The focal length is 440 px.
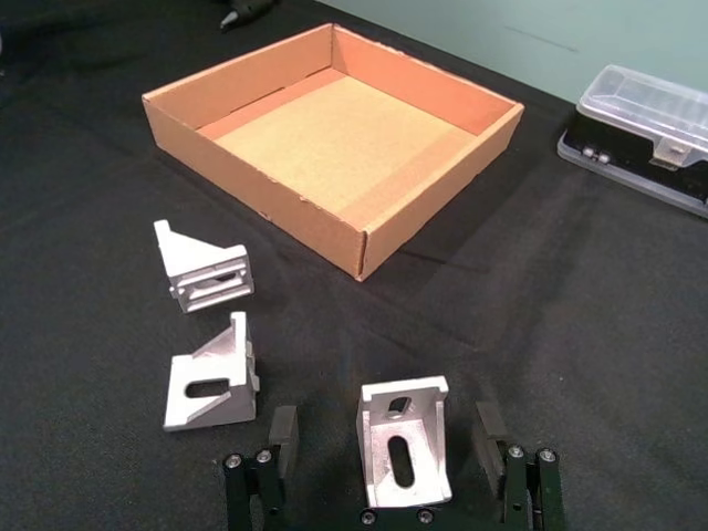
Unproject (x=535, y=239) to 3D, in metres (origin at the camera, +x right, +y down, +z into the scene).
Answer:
(0.126, -0.019, 0.301)

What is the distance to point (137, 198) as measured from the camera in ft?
0.955

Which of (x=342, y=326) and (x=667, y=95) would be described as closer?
(x=342, y=326)

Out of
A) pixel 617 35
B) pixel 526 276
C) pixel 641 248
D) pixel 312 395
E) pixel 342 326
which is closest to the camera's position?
pixel 312 395

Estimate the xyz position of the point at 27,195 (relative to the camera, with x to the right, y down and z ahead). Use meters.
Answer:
(-0.215, -0.047, 0.284)

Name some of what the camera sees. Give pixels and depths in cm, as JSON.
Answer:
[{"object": "box", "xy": [251, 184], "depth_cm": 27.5}]

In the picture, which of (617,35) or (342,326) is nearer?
(342,326)

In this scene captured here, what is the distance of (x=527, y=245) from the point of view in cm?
29.6

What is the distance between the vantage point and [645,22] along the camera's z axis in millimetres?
570

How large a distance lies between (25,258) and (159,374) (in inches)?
4.64

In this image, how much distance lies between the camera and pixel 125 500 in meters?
0.177

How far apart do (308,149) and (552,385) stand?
0.776ft

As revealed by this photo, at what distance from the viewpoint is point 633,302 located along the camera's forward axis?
271 mm

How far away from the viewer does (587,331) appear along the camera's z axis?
25.4 cm

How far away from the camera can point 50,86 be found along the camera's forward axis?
368 mm

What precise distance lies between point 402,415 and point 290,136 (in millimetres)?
244

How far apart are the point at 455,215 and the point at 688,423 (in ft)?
0.582

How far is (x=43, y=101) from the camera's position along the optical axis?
35.4 cm
